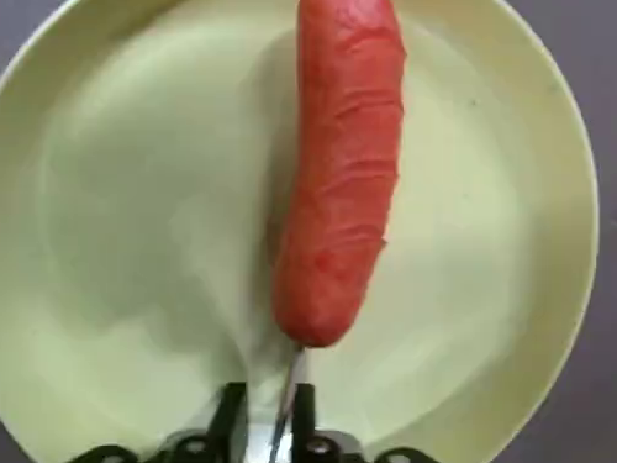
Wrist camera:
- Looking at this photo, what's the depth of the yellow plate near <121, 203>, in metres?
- 0.136 meters
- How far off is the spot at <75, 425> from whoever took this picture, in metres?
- 0.140 meters
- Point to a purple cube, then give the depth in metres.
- not in frame
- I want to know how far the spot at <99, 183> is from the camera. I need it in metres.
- 0.133 meters
